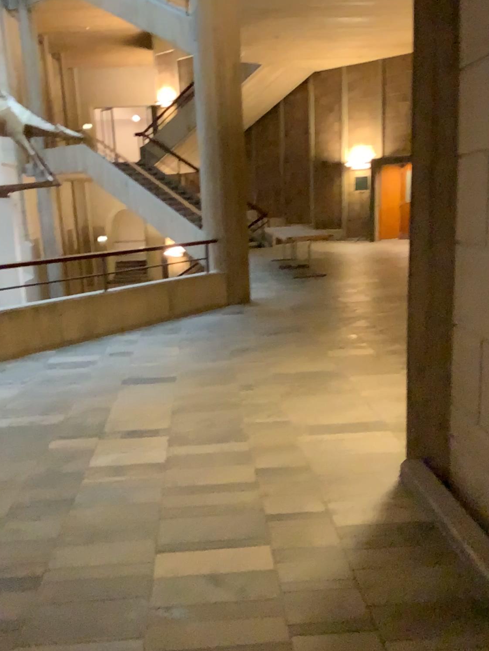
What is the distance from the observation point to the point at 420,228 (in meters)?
3.48

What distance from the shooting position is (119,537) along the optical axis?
10.1ft

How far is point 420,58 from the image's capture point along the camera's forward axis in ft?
10.8

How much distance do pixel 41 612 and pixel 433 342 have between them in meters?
2.22

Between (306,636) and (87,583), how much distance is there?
0.92 m

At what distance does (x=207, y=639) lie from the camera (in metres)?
2.34

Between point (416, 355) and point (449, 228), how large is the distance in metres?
0.69

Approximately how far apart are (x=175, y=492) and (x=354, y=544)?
40.4 inches

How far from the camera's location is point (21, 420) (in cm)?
478

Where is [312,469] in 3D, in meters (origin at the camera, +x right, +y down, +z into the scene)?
(0.37, 0.79, 3.76)

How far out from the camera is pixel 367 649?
2.25m

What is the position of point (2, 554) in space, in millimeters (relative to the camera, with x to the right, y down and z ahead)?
(-1055, 998, 2963)

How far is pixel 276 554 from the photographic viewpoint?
114 inches

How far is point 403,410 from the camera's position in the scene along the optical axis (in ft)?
14.7

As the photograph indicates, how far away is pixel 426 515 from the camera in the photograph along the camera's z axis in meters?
3.15

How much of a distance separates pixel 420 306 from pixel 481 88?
1105 millimetres

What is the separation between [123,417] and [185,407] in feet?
1.48

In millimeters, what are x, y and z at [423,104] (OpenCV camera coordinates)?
(841, -1039, 3311)
